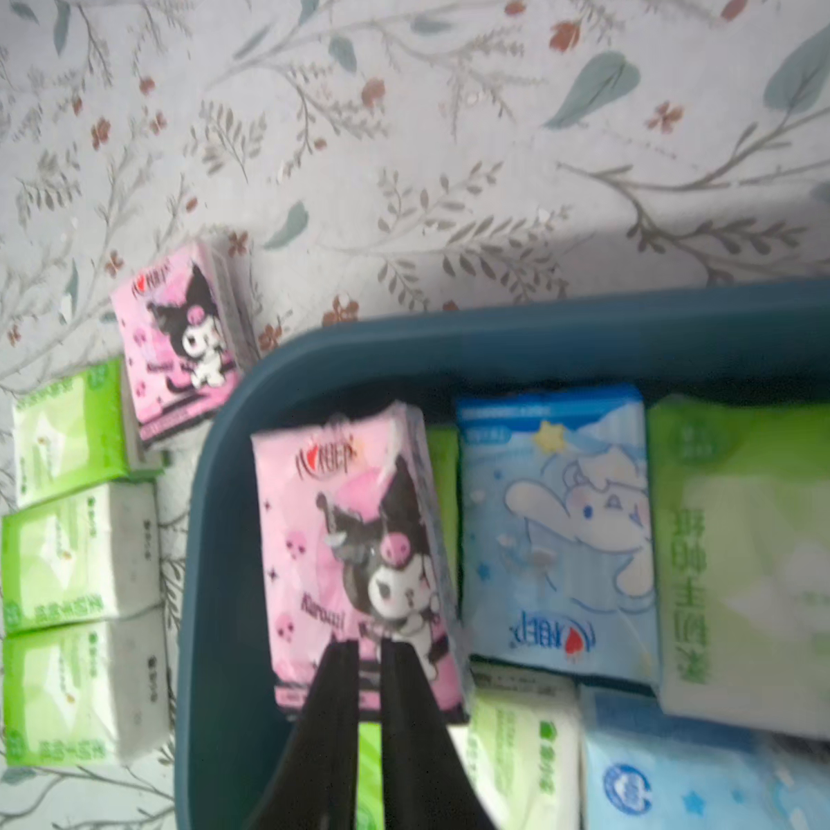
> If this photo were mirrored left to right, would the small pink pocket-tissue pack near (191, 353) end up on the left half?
No
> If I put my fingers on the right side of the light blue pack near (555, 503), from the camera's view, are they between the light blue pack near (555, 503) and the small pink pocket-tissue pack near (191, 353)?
No
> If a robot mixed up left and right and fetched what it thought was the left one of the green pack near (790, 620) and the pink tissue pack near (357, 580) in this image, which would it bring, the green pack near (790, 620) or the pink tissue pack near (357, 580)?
The green pack
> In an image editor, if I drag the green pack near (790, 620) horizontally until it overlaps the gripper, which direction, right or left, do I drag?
Left
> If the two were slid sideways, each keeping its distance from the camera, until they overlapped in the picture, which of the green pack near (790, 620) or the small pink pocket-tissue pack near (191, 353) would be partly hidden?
The small pink pocket-tissue pack
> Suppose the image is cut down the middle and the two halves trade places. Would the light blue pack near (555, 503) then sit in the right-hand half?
No
